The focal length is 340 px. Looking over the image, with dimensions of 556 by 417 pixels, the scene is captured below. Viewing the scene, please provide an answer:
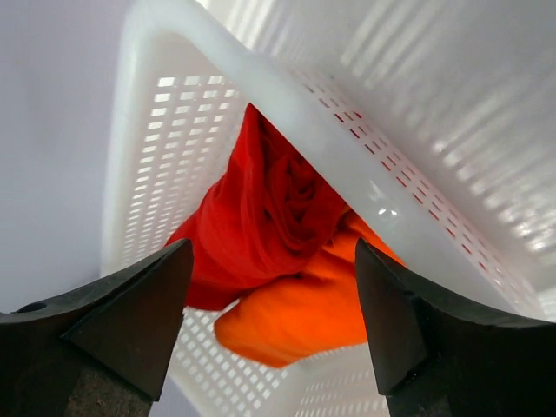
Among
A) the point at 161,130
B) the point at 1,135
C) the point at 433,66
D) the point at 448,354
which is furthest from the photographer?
the point at 1,135

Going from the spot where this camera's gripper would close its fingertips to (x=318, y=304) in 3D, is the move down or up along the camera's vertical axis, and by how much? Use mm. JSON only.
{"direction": "down", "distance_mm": 46}

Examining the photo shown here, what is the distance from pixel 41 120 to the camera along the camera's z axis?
12.18 inches

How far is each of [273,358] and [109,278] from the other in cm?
26.1

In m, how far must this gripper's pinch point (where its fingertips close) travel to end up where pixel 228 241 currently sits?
0.075

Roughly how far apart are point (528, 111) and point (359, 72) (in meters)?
0.089

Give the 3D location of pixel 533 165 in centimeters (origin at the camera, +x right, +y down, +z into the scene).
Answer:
(12.2, -2.0, 16.5)

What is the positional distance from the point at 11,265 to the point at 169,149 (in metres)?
0.421

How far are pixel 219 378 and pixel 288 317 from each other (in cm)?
23.5

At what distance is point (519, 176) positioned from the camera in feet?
0.562

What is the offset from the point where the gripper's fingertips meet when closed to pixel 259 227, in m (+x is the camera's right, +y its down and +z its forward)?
(-0.009, -0.007, 0.044)

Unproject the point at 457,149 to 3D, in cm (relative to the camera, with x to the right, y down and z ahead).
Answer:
(9.4, -3.1, 18.5)

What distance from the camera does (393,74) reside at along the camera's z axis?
188 mm

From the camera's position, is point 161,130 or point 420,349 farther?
point 161,130

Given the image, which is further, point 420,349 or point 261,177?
point 261,177

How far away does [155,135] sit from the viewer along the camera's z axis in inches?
7.87

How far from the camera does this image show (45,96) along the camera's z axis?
293mm

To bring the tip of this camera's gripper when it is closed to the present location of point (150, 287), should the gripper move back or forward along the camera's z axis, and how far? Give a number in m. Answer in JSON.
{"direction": "back", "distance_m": 0.043}

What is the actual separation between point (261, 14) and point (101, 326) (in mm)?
214

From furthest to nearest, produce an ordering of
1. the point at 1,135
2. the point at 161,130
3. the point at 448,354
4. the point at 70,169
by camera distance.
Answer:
the point at 70,169, the point at 1,135, the point at 161,130, the point at 448,354

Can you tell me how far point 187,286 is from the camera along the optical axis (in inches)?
5.73

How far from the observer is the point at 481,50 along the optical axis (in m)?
0.158

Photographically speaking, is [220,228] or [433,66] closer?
[433,66]

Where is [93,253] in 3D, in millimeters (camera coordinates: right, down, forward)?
(-358, 87, 633)

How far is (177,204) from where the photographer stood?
296 millimetres

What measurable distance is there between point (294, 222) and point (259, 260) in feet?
0.105

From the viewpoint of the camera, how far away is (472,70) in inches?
6.46
